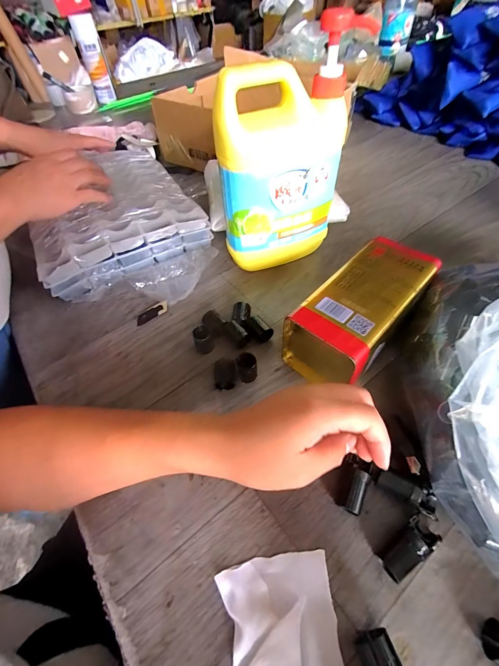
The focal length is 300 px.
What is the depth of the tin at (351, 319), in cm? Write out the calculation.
Endpoints: (400, 243), (303, 377)
True span ≈ 18.1 cm
Span in the image = √((400 - 303)² + (377 - 243)²) = 165 px
Distance from the camera = focal length · true span / span in the image = 300 · 18.1 / 165 = 32.9 cm
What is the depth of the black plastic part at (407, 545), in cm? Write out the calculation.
Endpoints: (428, 526), (389, 576)
True span ≈ 4.8 cm
Span in the image = √((428 - 389)² + (576 - 526)²) = 63 px
Distance from the camera = focal length · true span / span in the image = 300 · 4.8 / 63 = 22.9 cm
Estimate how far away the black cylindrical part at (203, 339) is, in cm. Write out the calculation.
Endpoints: (198, 325), (208, 354)
True span ≈ 3.5 cm
Span in the image = √((208 - 198)² + (354 - 325)²) = 31 px
Distance from the camera = focal length · true span / span in the image = 300 · 3.5 / 31 = 33.9 cm
